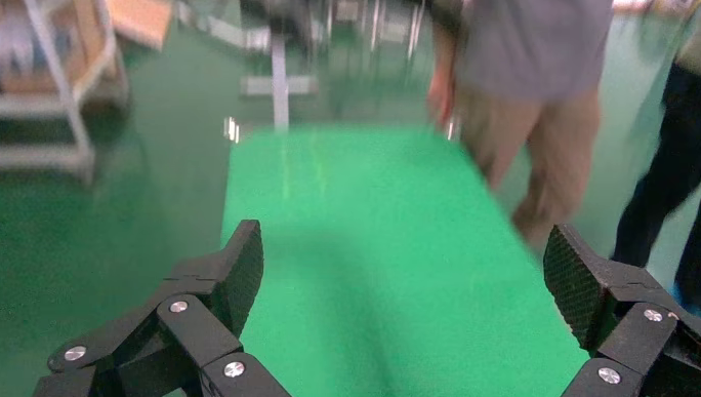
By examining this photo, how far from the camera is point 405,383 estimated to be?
58.0 cm

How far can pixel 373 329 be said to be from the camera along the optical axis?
64.6 centimetres

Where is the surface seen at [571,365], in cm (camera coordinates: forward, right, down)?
(58.8, 30.4, 23.0)

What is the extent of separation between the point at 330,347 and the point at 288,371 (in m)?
0.065

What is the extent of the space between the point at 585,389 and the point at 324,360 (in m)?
0.569

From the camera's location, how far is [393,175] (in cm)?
92.3

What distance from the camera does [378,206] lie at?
85.6cm

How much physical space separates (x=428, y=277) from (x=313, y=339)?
211 mm

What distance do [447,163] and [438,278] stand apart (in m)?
0.315

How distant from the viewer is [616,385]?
0.078 meters

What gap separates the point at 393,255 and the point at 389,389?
0.238 metres

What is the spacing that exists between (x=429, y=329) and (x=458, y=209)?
272 millimetres

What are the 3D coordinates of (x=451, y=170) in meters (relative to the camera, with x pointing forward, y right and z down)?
(0.926, 0.212, -0.058)

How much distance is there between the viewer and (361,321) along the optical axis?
0.657 metres

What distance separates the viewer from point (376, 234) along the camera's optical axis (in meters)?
0.799

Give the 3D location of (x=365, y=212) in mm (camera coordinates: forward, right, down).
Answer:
(845, 29, 27)

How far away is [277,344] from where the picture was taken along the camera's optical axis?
632 millimetres

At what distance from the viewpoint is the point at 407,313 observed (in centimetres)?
66.7
